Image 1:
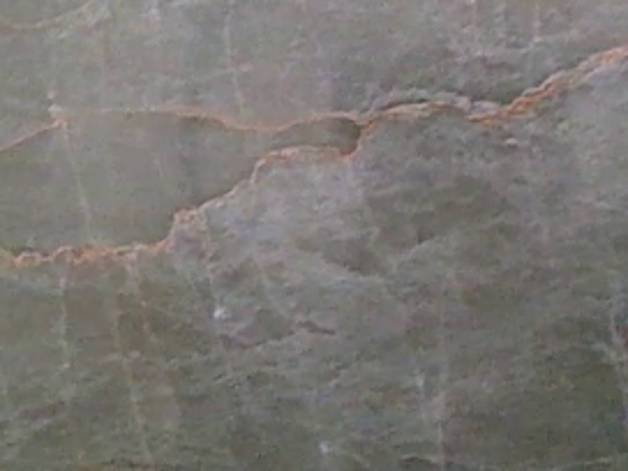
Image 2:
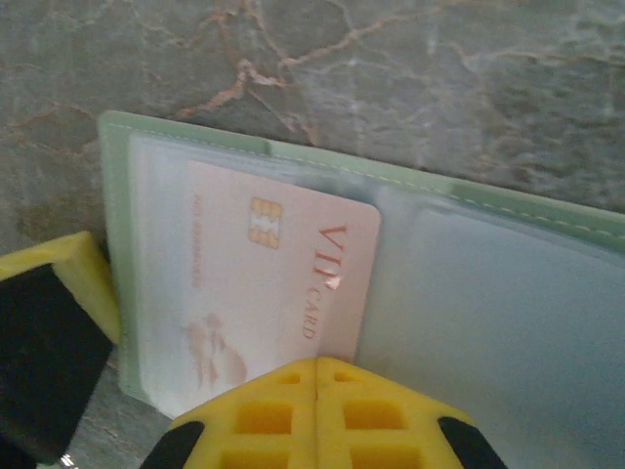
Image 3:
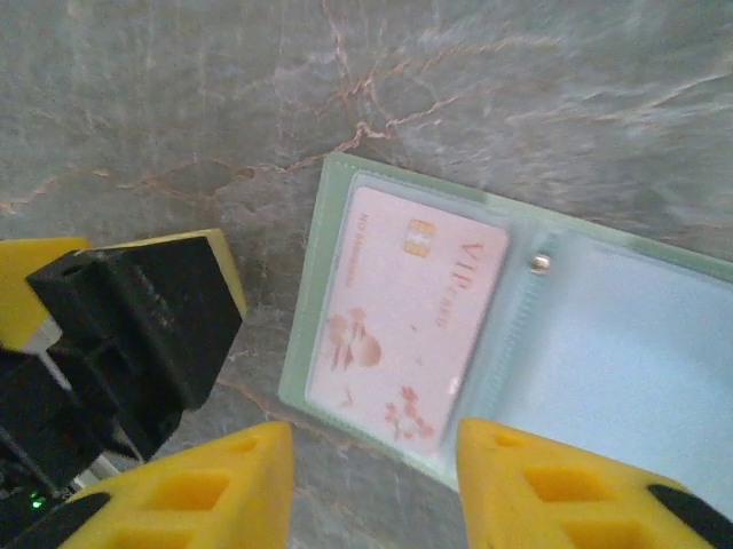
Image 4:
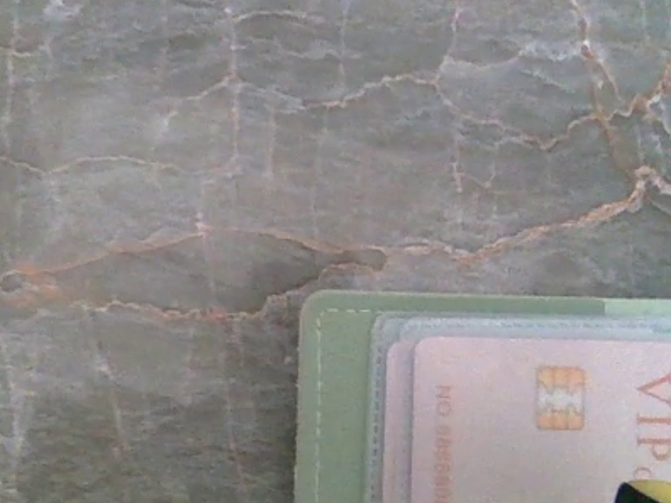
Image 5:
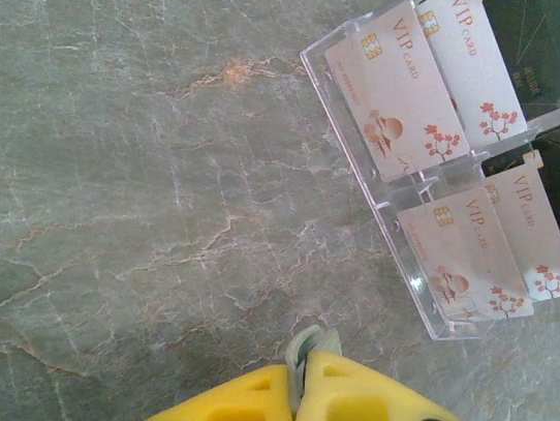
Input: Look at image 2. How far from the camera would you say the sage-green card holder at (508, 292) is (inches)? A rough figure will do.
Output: 3 in.
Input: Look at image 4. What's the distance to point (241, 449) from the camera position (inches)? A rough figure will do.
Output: 5 in.
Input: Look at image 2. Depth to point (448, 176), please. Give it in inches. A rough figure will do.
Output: 3 in.
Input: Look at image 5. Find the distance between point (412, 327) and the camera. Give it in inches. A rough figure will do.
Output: 10 in.
